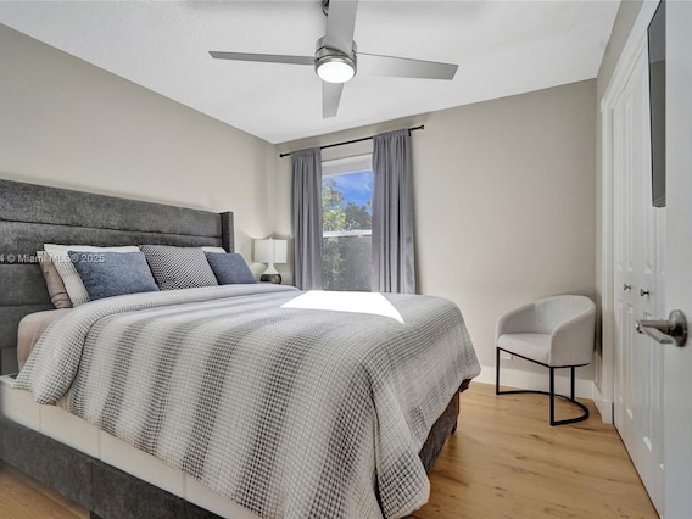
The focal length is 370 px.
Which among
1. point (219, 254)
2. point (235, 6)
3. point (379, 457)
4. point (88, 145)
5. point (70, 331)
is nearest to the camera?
point (379, 457)

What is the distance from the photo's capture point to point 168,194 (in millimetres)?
3230

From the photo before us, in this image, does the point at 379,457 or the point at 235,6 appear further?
the point at 235,6

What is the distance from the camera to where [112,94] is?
110 inches

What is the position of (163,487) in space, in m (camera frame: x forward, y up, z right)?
(1.30, -0.82, -0.65)

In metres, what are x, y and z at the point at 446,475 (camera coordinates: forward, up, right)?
(1.89, -1.11, 0.51)

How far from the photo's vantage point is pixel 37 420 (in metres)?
1.73

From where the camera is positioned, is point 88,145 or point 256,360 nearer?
point 256,360

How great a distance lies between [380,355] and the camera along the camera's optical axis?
120 cm

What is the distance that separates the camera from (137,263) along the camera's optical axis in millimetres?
2428

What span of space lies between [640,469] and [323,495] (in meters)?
1.86

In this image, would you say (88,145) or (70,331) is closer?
(70,331)

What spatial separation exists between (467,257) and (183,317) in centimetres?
265

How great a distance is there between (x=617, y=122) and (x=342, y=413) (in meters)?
2.53

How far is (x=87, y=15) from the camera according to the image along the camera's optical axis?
214 cm

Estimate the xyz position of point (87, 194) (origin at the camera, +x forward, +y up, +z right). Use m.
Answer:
(2.52, 0.45, -1.80)

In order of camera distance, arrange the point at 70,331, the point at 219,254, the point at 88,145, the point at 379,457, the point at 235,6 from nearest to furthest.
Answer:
the point at 379,457 → the point at 70,331 → the point at 235,6 → the point at 88,145 → the point at 219,254

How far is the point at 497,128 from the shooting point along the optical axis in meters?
3.33

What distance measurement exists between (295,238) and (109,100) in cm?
221

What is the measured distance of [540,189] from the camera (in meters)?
3.17

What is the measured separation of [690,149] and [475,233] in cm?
281

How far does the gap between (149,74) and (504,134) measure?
300 cm

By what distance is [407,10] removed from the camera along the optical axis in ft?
7.04
